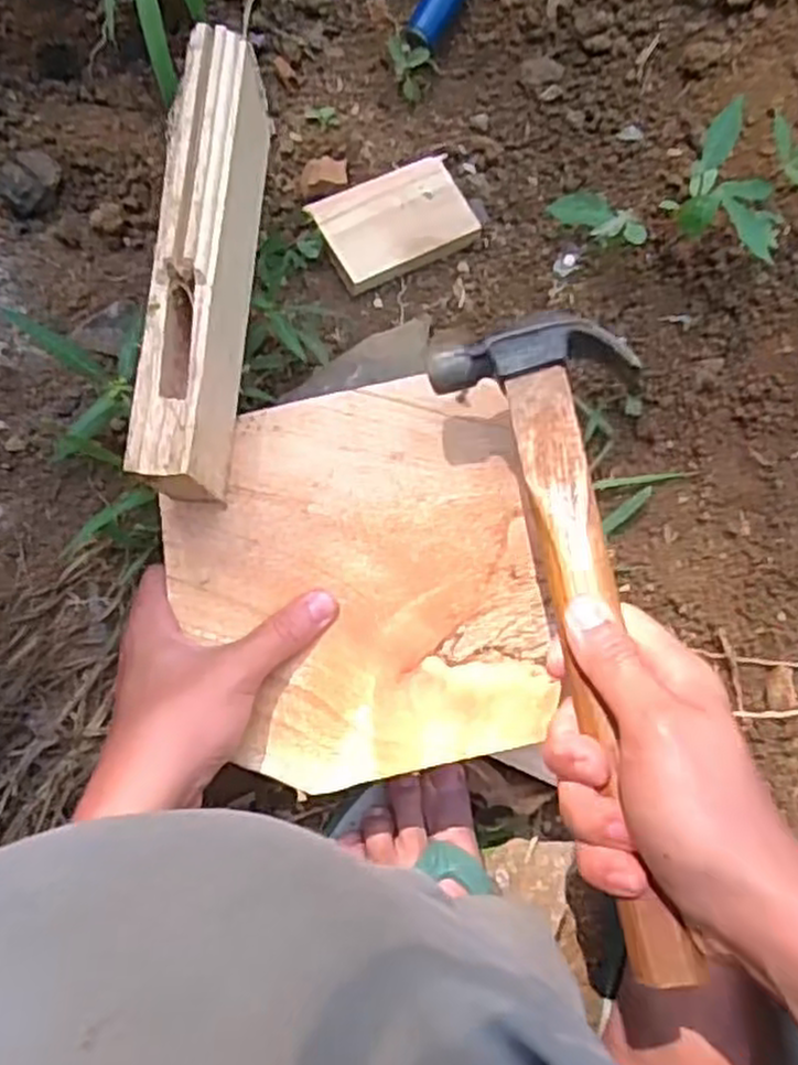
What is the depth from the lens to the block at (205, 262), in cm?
41.3
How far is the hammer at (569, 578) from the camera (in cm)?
35.2
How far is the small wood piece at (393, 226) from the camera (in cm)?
56.3
